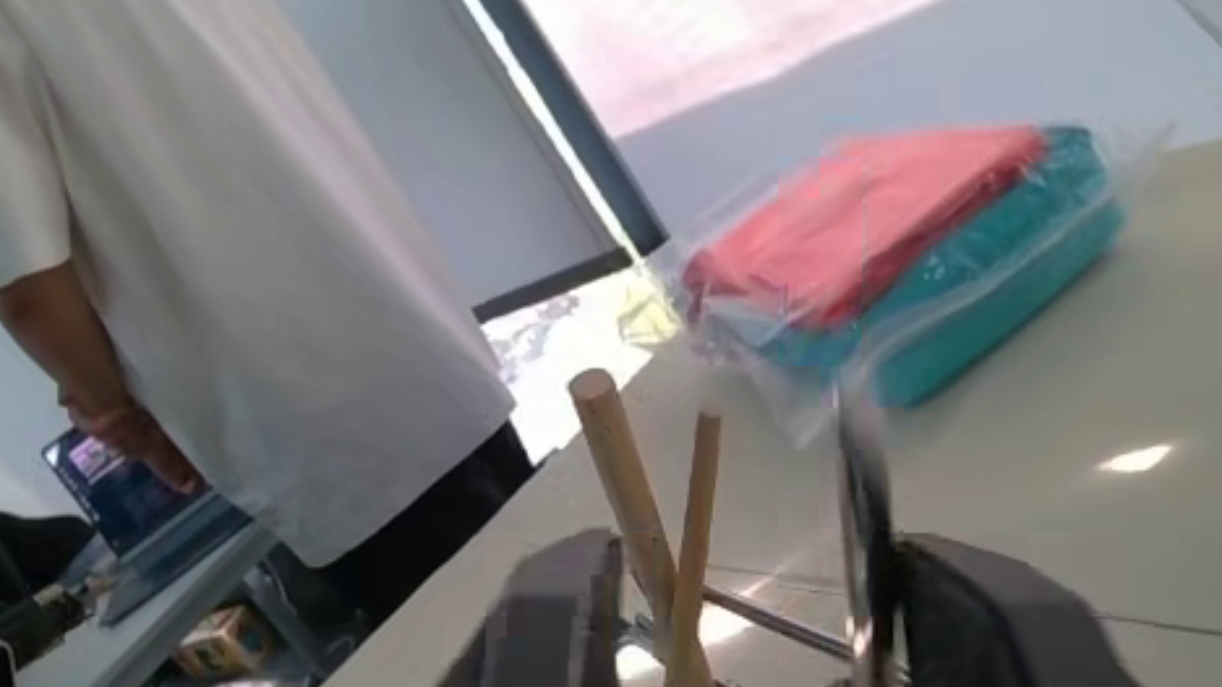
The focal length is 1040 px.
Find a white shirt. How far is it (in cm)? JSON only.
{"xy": [113, 202], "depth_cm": 92.4}
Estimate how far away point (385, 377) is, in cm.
102.8
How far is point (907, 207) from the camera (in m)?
0.61
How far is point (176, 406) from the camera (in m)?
1.01
